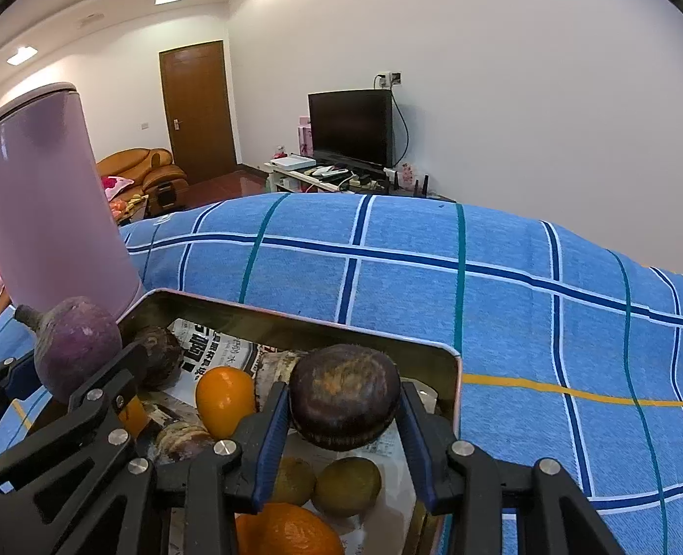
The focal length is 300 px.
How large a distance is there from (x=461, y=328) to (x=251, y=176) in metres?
3.980

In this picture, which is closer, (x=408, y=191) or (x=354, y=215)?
(x=354, y=215)

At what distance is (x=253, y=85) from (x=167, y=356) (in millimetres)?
3634

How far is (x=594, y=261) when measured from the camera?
0.185 m

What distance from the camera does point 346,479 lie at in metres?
0.103

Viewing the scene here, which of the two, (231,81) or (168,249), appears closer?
(168,249)

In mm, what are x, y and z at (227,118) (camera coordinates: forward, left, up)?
(3587, 1563, 2263)

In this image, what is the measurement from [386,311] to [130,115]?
433.6 cm

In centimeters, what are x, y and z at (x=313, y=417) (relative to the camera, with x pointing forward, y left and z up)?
(9.1, 0.9, -4.6)

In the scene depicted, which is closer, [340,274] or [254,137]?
[340,274]

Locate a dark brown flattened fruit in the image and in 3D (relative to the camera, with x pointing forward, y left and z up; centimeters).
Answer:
(345, 396), at (9.5, -0.1, -4.0)

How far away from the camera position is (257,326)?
17.4 cm

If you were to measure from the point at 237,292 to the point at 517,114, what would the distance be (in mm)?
1303

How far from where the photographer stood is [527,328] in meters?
0.182

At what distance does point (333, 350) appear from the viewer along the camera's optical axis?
0.377 ft

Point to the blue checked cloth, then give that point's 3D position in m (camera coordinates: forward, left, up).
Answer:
[510, 308], at (0.189, -0.119, -0.019)

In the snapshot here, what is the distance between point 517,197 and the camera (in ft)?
3.711

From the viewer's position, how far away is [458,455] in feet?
0.214

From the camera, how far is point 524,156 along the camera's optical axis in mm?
1022
